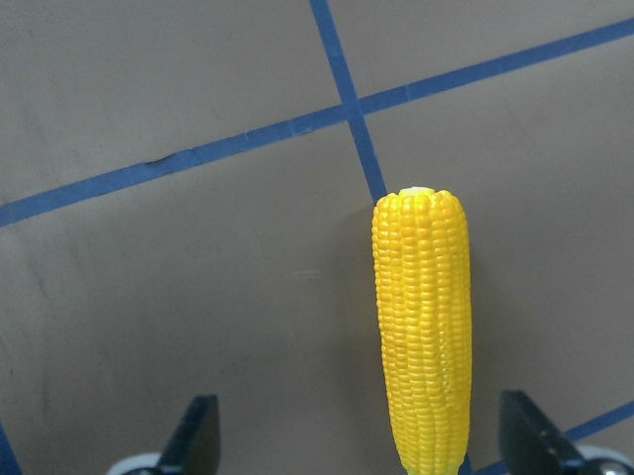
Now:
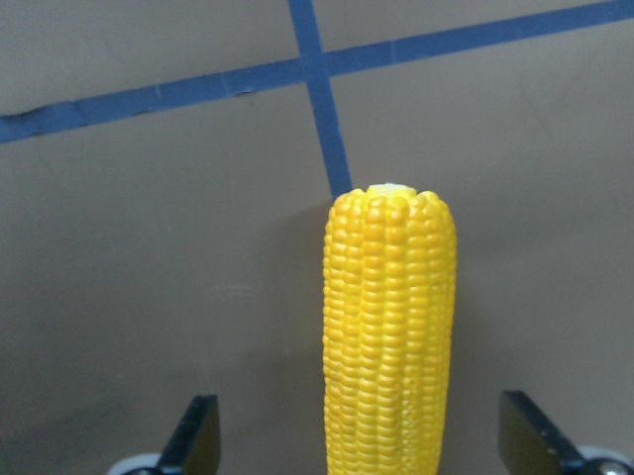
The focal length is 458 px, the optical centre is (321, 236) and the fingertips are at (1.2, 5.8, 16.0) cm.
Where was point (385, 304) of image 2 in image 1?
[420, 270]
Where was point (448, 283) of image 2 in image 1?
[463, 253]
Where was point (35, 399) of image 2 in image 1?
[174, 361]
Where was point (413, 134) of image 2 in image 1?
[428, 150]
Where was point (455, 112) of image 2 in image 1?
[458, 131]
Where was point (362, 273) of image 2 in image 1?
[401, 250]
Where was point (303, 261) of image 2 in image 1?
[357, 249]
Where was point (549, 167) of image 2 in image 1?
[535, 166]
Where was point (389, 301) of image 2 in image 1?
[423, 267]
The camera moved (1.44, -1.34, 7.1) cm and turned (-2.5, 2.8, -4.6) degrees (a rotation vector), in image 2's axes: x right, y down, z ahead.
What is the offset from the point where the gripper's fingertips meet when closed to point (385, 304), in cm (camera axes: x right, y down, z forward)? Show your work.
In image 1: (420, 270)
Lens distortion: small
Without the rotation = (420, 270) rotated by (2.5, -2.8, 4.6) degrees = (394, 257)
Shift in y = 257 − 304 = -47 px
Pixels from centre = 257 − 236 = 21 px
Depth = (focal length × move down − pixels from centre × move ahead) ÷ shift = (458 × (-1.34) − 21 × 7.1) ÷ (-47) = (-613.72 − 149.1) ÷ (-47) = -762.82 ÷ (-47) = 16.2 cm
Right of the camera = (x − centre x) × depth ÷ focal length = (385 − 321) × 16.2 ÷ 458 = 2.3 cm
Down from the camera = (y − centre y) × depth ÷ focal length = (304 − 236) × 16.2 ÷ 458 = 2.4 cm
From the fingertips = (right, down, depth) − fingertips = (2.3, 2.4, 16.2) − (1.2, 5.8, 16.0) = (1.1, -3.4, 0.2) cm
Between the fingers? no
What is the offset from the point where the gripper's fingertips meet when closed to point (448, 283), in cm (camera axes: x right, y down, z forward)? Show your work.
In image 1: (463, 253)
Lens distortion: small
Without the rotation = (463, 253) rotated by (2.5, -2.8, 4.6) degrees = (438, 243)
Shift in y = 243 − 283 = -40 px
Pixels from centre = 243 − 236 = 7 px
Depth = (focal length × move down − pixels from centre × move ahead) ÷ shift = (458 × (-1.34) − 7 × 7.1) ÷ (-40) = (-613.72 − 49.7) ÷ (-40) = -663.42 ÷ (-40) = 16.6 cm
Right of the camera = (x − centre x) × depth ÷ focal length = (448 − 321) × 16.6 ÷ 458 = 4.6 cm
Down from the camera = (y − centre y) × depth ÷ focal length = (283 − 236) × 16.6 ÷ 458 = 1.7 cm
From the fingertips = (right, down, depth) − fingertips = (4.6, 1.7, 16.6) − (1.2, 5.8, 16.0) = (3.4, -4.1, 0.6) cm
Between the fingers? no
